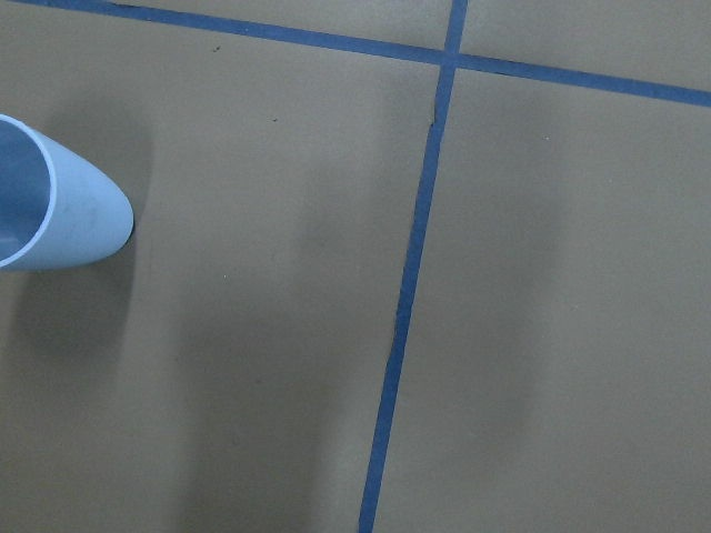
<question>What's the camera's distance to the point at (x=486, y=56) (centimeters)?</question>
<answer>Its depth is about 34.6 cm.</answer>
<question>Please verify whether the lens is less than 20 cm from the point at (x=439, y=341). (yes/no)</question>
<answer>no</answer>
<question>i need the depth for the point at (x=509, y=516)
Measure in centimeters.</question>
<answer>Roughly 33.2 cm from the viewpoint.</answer>
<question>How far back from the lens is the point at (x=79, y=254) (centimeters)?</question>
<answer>Roughly 29.6 cm.</answer>
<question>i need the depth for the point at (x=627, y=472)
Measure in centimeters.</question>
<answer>Looks like 32.9 cm.</answer>
